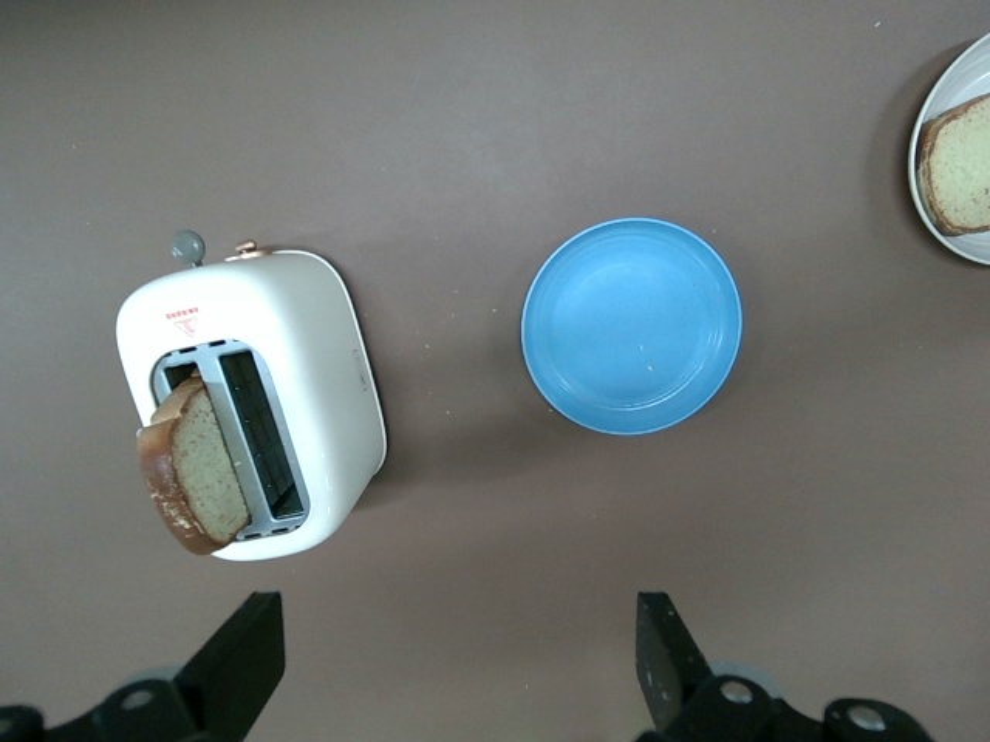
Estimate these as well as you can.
[request] Which sideways direction, left or right, would bring the gripper nearer to the toaster as the camera sees it?
(1) right
(2) left
[reply] (2) left
[request] For a person standing where the camera is and facing the same way, which hand, left or right, is farther from the toaster?
(1) right
(2) left
[reply] (1) right
